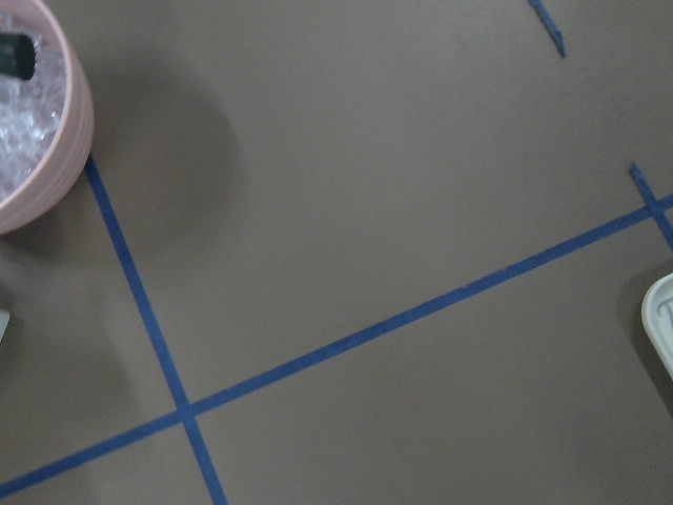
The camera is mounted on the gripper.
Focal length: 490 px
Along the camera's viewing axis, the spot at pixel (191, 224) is 39 centimetres out.
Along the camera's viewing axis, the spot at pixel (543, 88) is 41 centimetres out.
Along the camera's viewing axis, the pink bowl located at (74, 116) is 33 centimetres out.
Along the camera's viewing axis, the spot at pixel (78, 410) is 37 centimetres out.
